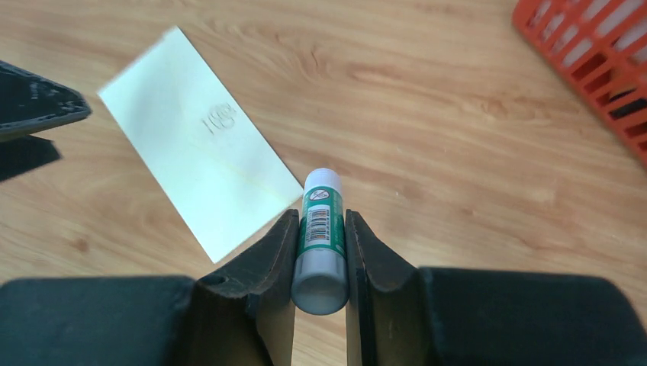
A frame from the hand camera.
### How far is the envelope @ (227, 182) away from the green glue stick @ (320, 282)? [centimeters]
23 centimeters

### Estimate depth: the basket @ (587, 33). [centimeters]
23 centimeters

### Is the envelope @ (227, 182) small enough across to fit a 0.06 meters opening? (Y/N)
N

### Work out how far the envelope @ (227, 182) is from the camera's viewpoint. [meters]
0.32 meters

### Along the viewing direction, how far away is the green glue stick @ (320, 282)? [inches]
4 inches

